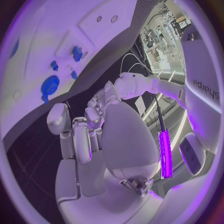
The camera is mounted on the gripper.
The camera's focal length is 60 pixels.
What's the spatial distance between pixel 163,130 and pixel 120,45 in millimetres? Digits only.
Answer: 717
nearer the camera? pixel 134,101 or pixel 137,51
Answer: pixel 137,51
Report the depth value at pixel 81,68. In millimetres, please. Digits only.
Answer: 225
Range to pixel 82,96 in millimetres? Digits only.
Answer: 896
